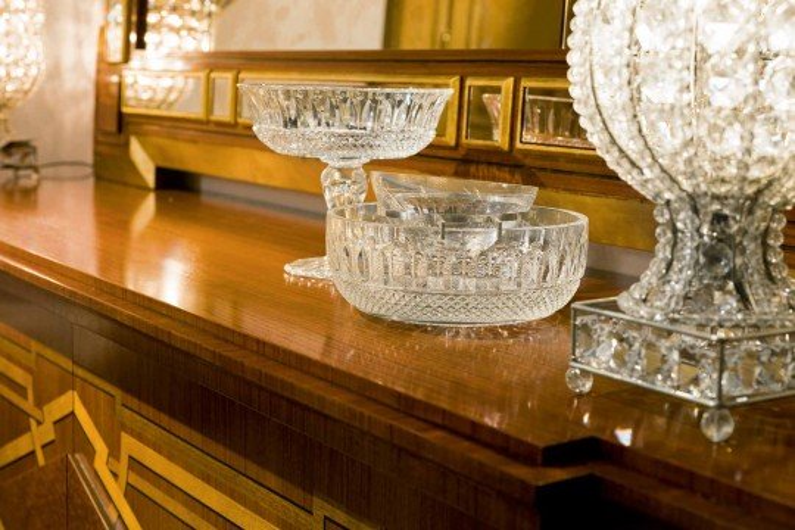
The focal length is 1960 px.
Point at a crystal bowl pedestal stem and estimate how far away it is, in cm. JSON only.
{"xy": [336, 196], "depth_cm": 195.0}
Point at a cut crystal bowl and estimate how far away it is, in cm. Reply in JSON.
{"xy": [458, 265], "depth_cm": 162.4}
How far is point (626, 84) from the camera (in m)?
1.45
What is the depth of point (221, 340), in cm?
165.9
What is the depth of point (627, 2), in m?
1.44
